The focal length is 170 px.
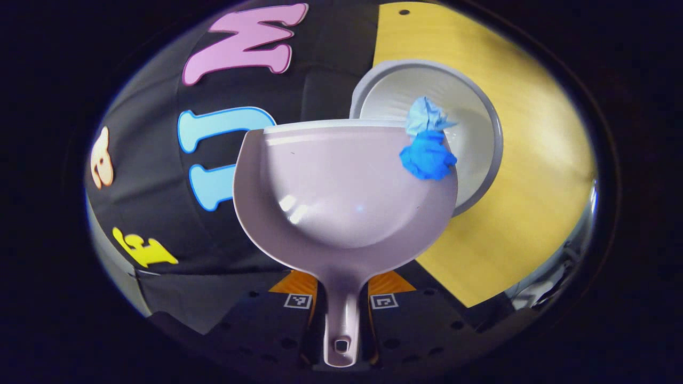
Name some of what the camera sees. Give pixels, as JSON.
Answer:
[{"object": "white garbage bin", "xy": [469, 106]}, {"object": "pale lilac dustpan", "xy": [341, 192]}]

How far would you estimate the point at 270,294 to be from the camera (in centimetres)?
7.3

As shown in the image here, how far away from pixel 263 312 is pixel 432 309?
8.0 cm

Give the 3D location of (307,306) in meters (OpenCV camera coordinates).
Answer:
(-0.016, 0.063, 0.066)

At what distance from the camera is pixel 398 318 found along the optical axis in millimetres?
53

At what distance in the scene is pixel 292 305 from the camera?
6.6 cm

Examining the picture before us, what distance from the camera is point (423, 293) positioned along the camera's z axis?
0.070 m

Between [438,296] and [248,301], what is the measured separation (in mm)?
100

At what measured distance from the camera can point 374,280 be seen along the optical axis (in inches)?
3.77

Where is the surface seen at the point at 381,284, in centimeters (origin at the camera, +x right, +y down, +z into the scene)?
(2.5, 6.3, 9.0)

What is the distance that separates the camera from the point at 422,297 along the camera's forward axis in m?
0.066

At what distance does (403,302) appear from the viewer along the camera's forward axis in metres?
0.066

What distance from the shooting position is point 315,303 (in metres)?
0.072
